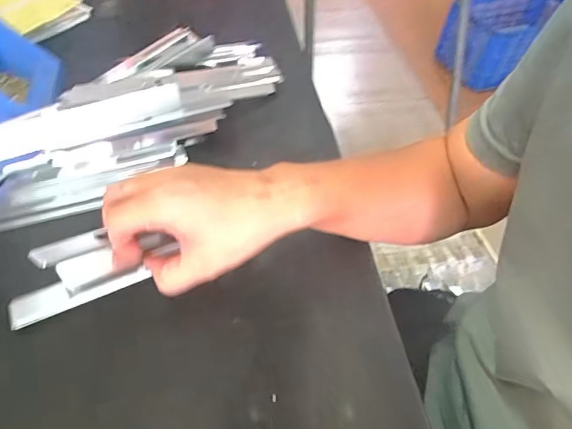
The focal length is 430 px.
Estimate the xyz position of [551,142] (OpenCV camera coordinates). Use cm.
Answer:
(16.4, -4.4, 30.2)

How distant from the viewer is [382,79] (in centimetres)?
190.5

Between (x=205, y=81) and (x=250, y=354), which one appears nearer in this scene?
(x=250, y=354)

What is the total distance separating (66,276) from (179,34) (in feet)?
1.184

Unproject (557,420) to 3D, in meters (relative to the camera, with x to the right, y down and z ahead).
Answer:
(0.188, 0.147, 0.331)

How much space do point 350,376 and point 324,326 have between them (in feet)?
0.159

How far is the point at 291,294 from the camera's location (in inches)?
15.37

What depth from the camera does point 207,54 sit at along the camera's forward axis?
1.958ft

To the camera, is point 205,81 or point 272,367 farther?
point 205,81

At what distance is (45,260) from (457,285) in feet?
3.117

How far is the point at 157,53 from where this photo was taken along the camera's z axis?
0.547 m

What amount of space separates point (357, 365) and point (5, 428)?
0.288 metres

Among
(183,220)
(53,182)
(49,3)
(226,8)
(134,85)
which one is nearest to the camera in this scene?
(183,220)

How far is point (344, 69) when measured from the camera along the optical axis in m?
2.055

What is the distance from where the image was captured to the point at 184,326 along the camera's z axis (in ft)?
1.188

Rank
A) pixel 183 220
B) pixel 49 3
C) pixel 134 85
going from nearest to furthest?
1. pixel 183 220
2. pixel 134 85
3. pixel 49 3

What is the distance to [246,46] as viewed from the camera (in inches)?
24.84

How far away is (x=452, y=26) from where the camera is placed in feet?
6.007

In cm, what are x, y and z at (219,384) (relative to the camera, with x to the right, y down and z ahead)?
(-5.5, 13.7, 33.5)

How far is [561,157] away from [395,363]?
181mm

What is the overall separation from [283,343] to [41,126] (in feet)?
1.064

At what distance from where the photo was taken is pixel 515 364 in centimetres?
33.6

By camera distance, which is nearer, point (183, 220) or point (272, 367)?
point (183, 220)
